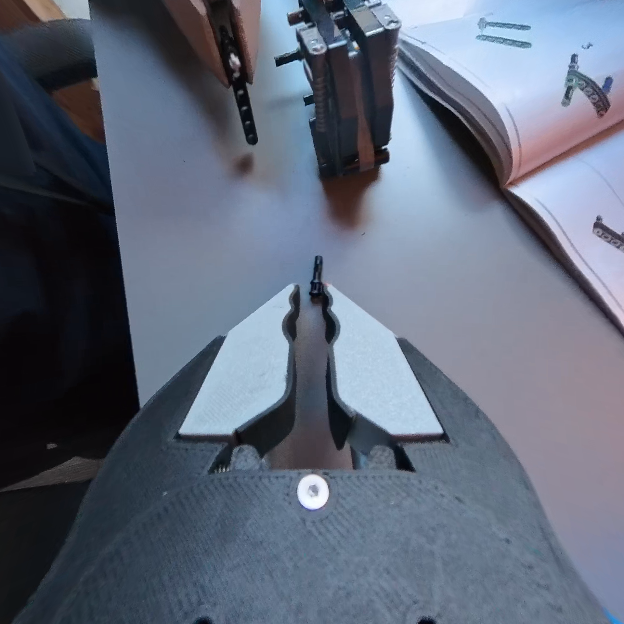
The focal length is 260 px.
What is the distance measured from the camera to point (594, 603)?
41 mm

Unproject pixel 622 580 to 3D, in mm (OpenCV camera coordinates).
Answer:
(139, 120, 117)

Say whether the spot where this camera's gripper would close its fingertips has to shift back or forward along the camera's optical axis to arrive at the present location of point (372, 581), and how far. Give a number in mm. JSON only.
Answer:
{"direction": "back", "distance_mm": 113}

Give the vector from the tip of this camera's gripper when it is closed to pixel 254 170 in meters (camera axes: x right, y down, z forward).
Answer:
(-0.038, -0.081, 0.023)

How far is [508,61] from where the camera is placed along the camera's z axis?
0.483ft

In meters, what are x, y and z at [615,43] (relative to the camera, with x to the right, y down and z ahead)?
(0.162, -0.144, 0.140)

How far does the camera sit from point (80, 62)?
1.056ft

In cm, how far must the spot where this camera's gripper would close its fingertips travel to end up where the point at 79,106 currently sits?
115.8

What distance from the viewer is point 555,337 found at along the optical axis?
13.9cm

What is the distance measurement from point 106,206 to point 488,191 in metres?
0.285

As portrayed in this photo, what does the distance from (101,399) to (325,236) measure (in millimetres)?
272

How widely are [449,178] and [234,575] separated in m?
0.199

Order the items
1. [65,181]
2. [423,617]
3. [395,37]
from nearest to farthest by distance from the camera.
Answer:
[423,617] → [395,37] → [65,181]

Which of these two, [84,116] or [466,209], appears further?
[84,116]

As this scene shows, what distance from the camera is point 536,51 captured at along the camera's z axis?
14.7 centimetres

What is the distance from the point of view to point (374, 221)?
0.161 m

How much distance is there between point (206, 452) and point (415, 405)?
54 mm

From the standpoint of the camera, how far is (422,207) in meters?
0.160

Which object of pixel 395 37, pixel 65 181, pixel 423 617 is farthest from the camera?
pixel 65 181

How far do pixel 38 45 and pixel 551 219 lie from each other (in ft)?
1.846

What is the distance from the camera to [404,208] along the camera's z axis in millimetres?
161

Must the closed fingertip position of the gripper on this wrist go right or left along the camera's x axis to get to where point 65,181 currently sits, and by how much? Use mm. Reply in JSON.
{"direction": "left", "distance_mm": 185}

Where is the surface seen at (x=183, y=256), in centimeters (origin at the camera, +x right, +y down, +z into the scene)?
(-8.2, -3.5, 16.8)

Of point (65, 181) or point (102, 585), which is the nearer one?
point (102, 585)

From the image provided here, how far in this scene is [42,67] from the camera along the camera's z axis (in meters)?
0.316

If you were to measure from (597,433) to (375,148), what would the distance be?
0.181m

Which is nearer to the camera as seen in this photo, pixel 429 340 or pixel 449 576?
pixel 449 576
